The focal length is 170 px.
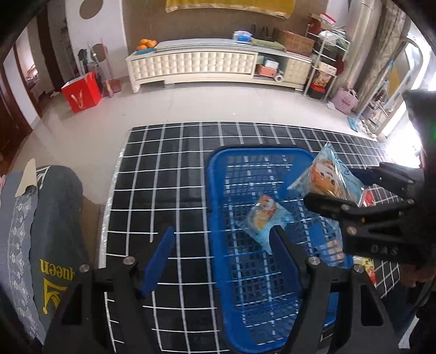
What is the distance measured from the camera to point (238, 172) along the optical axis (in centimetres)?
34.3

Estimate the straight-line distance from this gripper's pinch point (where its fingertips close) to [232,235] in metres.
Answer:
0.17

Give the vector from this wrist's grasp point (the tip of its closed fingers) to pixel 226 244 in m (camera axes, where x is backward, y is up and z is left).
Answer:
(-0.150, -0.074, -0.010)

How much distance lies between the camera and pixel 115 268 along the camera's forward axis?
64 millimetres

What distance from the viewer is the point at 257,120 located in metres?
1.14

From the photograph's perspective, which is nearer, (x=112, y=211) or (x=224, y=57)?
(x=112, y=211)

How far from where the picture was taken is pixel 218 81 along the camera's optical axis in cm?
133.3

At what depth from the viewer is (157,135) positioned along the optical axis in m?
0.40

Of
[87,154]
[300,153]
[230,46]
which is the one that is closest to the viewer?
[300,153]

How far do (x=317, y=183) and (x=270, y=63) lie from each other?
5.209 ft

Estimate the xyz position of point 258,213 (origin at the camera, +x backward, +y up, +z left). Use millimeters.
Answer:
(-275, -53, -63)

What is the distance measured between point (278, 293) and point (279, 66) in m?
1.76

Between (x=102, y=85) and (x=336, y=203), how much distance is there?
203.4 centimetres

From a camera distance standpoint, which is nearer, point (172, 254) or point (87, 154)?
point (172, 254)

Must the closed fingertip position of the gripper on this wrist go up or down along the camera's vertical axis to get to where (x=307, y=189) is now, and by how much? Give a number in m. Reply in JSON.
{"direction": "up", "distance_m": 0.029}

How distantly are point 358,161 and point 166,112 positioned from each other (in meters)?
1.21

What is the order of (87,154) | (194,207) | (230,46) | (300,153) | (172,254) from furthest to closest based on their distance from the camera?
(230,46) → (87,154) → (194,207) → (172,254) → (300,153)

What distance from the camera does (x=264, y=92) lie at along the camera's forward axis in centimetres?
136.6

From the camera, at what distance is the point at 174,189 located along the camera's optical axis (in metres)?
0.33

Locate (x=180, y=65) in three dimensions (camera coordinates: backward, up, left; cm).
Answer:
(-114.2, 100.3, 34.3)

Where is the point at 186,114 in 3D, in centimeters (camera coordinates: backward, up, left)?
(-111.9, 49.0, 24.2)

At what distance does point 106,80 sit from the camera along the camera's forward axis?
3.905 feet

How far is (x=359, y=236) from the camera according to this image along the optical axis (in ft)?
0.23

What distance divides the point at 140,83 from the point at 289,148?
1554 millimetres

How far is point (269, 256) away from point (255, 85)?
1.59 meters

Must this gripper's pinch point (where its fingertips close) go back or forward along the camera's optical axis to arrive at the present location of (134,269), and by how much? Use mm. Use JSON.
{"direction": "back", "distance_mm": 64}
